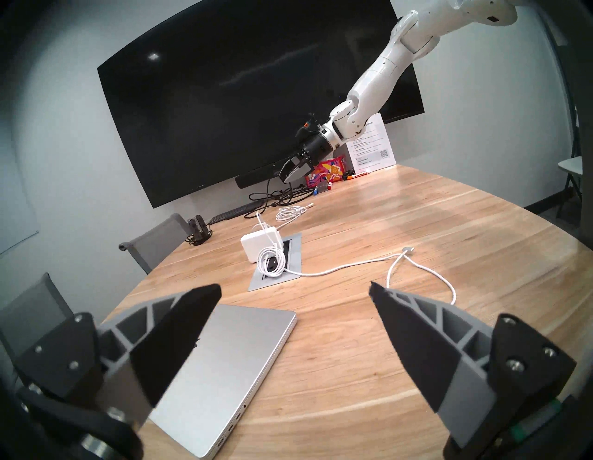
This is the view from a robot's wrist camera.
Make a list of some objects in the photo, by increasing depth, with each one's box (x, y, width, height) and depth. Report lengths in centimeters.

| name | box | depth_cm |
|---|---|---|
| silver laptop | [150, 304, 147, 155] | 31.0 |
| gray table outlet panel | [248, 233, 53, 58] | 49.9 |
| white power adapter | [240, 227, 43, 36] | 57.3 |
| white cable | [276, 203, 37, 27] | 91.4 |
| gray chair | [119, 213, 73, 61] | 98.0 |
| large black television | [98, 0, 326, 207] | 108.1 |
| white printed paper | [347, 113, 49, 61] | 113.0 |
| red snack bag | [306, 156, 39, 32] | 118.8 |
| black cable | [244, 179, 70, 40] | 121.8 |
| black keyboard | [208, 199, 57, 26] | 131.1 |

